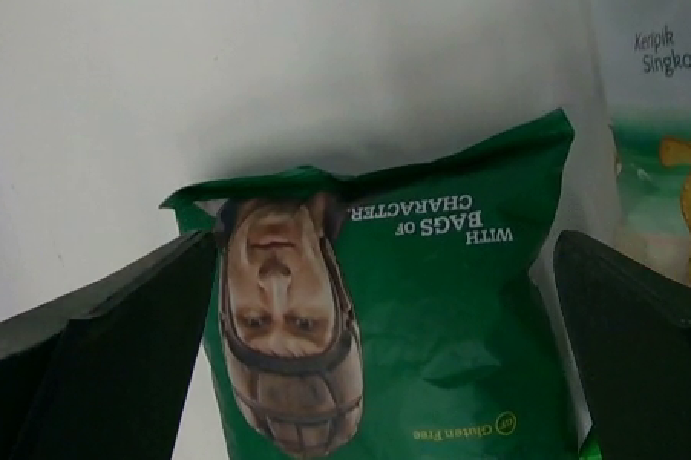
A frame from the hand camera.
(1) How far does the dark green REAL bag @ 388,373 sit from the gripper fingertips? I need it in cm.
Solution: ~8.6 centimeters
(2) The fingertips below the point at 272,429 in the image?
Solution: no
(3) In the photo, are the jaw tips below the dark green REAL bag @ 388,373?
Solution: no
